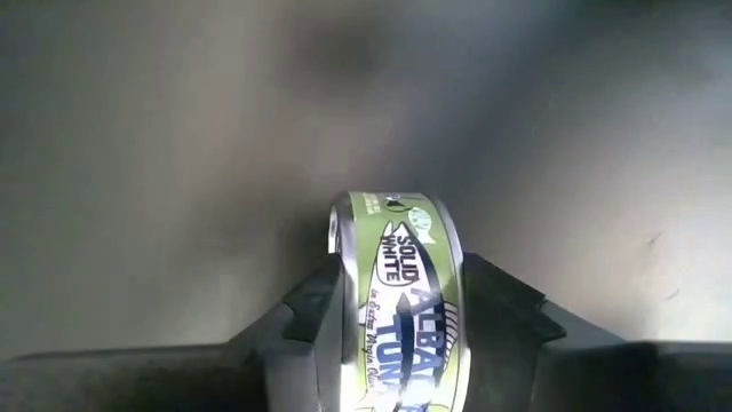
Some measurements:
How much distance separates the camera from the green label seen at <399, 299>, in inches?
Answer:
Around 3.5 inches.
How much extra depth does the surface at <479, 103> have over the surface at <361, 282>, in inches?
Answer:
Around 5.1 inches.
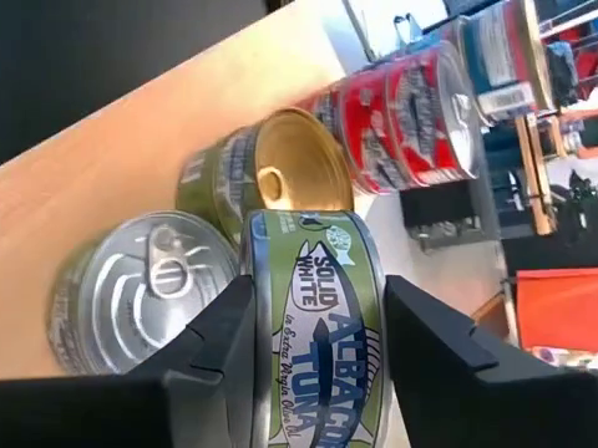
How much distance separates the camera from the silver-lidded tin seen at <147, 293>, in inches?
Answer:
Around 6.5 inches.
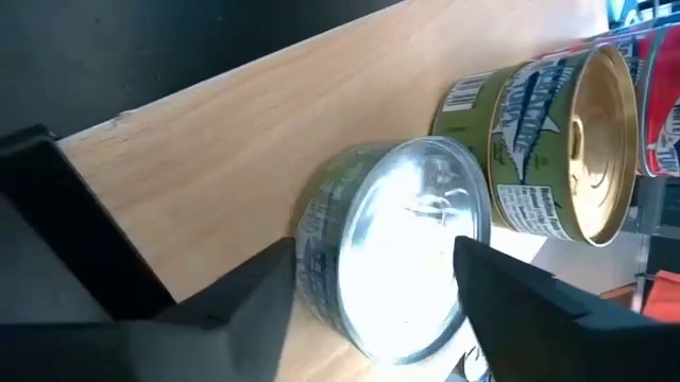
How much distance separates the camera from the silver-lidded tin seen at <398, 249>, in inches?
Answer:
Around 4.7 inches.
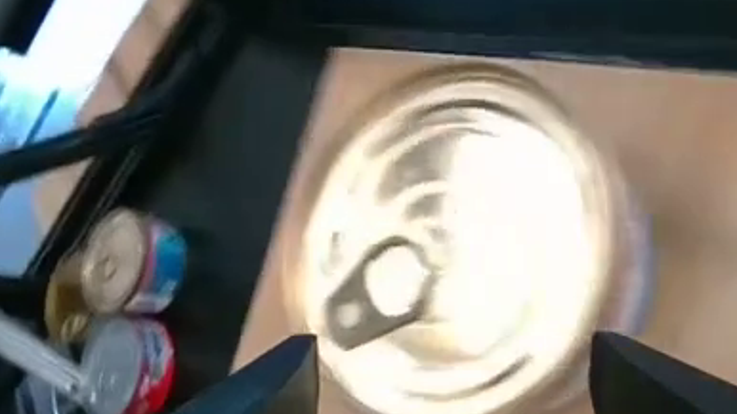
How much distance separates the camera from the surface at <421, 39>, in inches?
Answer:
Around 16.3 inches.
